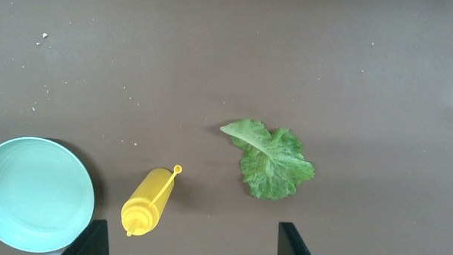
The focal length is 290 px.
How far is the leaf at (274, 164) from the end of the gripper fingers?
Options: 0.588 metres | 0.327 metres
0.327 metres
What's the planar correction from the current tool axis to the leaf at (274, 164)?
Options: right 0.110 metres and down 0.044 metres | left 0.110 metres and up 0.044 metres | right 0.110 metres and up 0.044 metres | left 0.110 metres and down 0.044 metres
right 0.110 metres and down 0.044 metres
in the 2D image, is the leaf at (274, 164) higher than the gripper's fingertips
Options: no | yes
yes
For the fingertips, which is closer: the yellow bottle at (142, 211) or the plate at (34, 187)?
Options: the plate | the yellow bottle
the yellow bottle
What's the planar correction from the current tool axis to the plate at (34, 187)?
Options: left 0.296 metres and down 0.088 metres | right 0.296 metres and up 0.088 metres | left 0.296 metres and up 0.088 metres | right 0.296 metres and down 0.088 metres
left 0.296 metres and down 0.088 metres
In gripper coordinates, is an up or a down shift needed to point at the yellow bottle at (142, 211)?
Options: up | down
down
